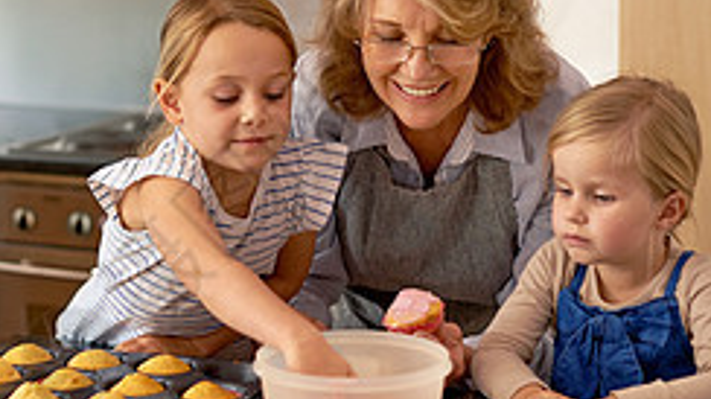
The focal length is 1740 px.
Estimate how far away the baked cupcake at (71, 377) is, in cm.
199.8
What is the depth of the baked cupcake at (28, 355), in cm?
210.7
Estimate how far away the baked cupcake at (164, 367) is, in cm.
203.1
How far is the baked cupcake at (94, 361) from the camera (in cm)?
207.2
